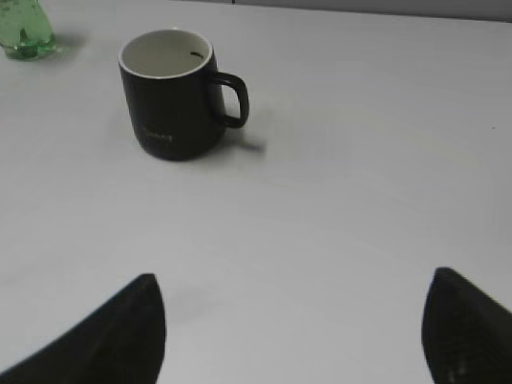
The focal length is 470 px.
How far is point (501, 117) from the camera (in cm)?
49.4
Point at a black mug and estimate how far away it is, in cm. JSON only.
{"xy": [171, 78], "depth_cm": 38.1}
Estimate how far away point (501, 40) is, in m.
0.590
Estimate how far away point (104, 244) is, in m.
0.382
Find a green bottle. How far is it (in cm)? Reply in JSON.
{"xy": [23, 29], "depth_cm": 51.7}
